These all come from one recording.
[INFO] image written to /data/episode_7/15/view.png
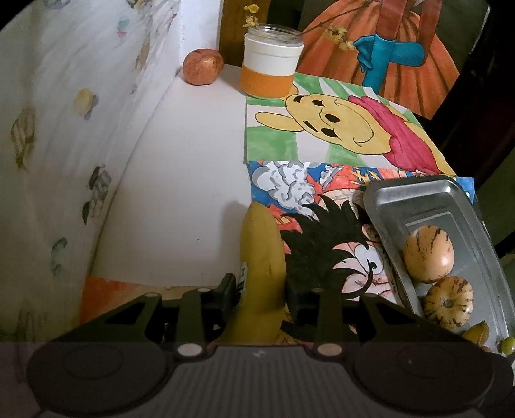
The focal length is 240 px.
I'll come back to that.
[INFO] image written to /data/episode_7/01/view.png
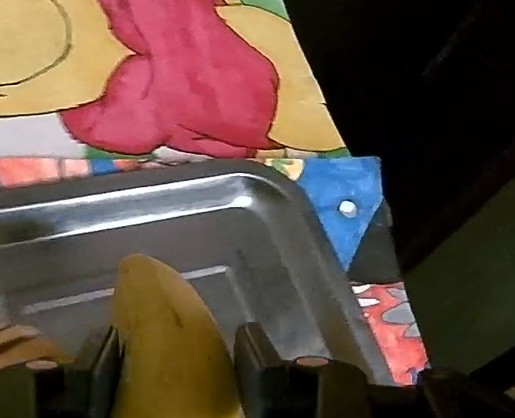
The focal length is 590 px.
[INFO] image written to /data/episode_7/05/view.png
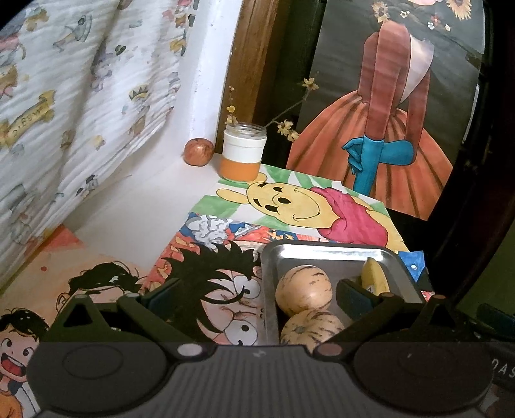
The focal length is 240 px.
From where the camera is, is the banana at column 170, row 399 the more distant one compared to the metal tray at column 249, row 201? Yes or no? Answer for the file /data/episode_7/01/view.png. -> No
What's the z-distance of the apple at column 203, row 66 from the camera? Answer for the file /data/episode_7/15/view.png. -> About 28.7 cm.
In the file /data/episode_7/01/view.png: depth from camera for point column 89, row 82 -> Maybe 33.0 cm.
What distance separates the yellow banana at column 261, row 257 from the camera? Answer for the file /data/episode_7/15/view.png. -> Its depth is about 14.7 cm.
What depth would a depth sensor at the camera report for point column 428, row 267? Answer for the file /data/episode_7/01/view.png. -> 96.6 cm or so.
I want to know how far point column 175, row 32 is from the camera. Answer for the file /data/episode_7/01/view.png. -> About 38.7 cm.
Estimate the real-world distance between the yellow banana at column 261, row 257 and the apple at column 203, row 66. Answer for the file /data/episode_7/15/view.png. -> Best guess: 29.8 cm.
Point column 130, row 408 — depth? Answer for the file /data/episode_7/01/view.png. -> Somewhere near 12.4 cm.
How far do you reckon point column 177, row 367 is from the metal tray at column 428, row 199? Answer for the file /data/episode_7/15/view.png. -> roughly 32.0 cm
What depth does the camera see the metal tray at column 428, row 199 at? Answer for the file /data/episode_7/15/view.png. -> It's about 25.1 cm away.
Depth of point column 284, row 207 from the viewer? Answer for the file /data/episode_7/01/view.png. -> Roughly 30.5 cm from the viewpoint.
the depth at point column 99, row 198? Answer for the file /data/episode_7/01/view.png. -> It's 26.6 cm away.
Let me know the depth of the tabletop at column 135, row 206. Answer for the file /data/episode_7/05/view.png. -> Roughly 32.1 cm from the viewpoint.
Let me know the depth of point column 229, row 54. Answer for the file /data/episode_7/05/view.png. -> 42.7 cm.
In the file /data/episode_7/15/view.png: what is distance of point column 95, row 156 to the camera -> About 11.4 cm from the camera.
